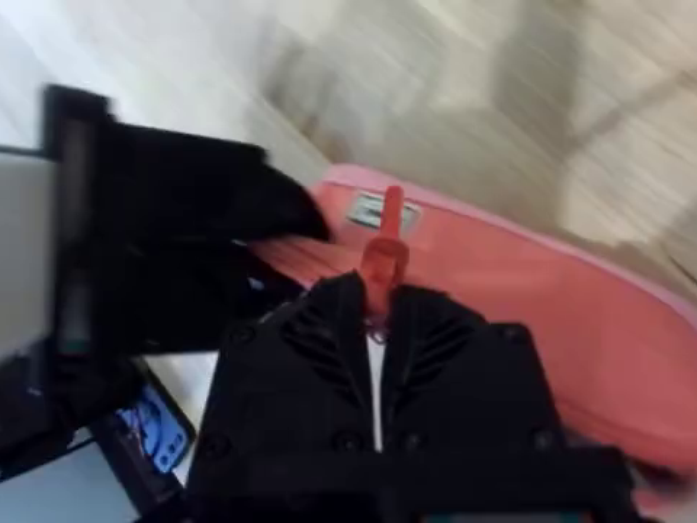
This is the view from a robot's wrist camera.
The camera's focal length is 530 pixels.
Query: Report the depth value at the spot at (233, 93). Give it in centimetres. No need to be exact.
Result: Somewhere near 37 centimeters.
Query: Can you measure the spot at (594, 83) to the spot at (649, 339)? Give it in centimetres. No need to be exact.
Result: Roughly 12 centimeters in a straight line.
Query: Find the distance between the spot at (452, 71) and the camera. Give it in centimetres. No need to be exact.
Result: 27 centimeters.
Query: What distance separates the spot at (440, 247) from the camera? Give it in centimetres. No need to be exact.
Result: Around 24 centimeters.
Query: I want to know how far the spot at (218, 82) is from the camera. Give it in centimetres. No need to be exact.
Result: Somewhere near 37 centimeters.
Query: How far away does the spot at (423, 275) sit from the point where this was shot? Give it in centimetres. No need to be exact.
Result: Looks like 23 centimeters.
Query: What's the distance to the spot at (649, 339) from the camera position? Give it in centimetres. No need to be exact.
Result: 20 centimeters or so.
